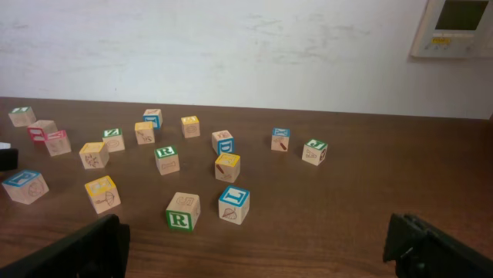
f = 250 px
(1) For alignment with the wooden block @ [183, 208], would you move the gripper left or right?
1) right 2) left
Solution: 2
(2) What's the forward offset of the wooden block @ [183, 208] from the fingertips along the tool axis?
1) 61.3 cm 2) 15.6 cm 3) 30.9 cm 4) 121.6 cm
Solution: 2
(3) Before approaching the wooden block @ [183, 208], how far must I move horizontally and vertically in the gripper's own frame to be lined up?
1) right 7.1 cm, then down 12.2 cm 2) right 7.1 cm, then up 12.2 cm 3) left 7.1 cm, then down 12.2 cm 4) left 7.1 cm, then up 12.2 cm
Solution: 3
